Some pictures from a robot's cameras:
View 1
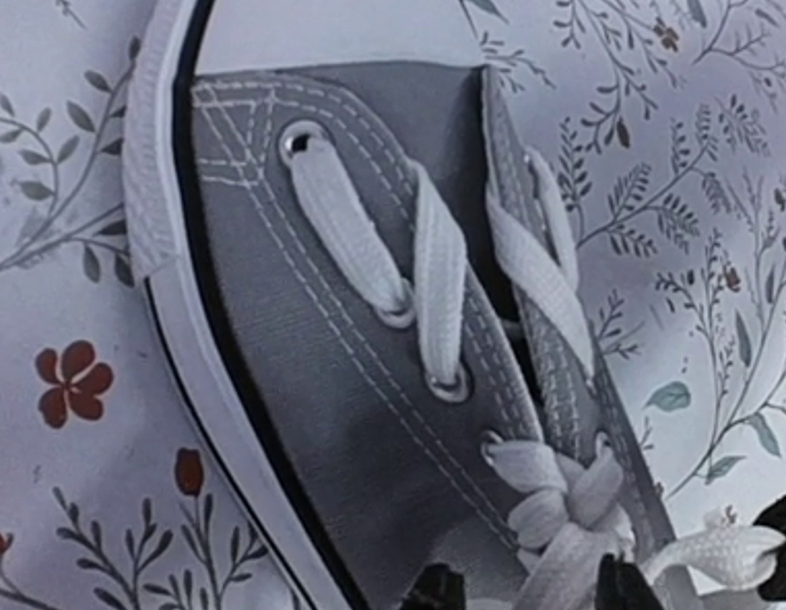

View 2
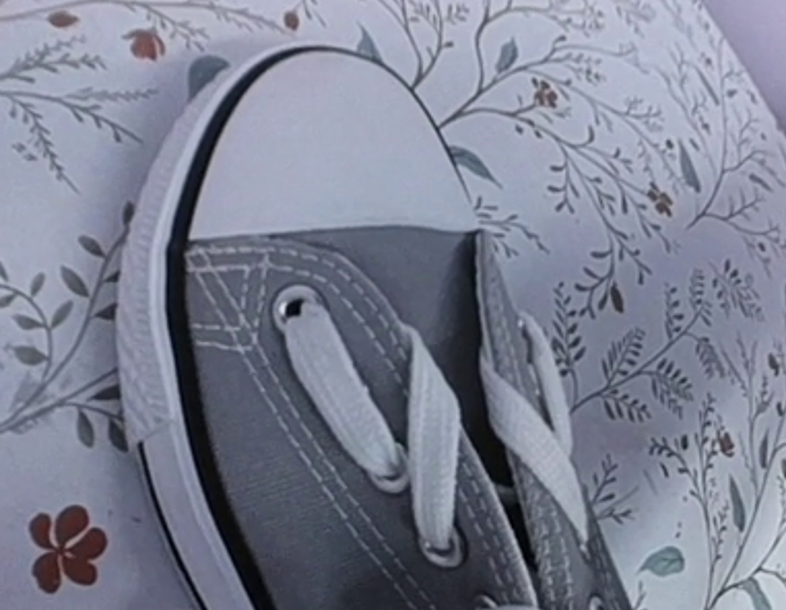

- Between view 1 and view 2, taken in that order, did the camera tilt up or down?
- Up.
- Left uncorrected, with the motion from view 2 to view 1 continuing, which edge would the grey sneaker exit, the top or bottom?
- Top.
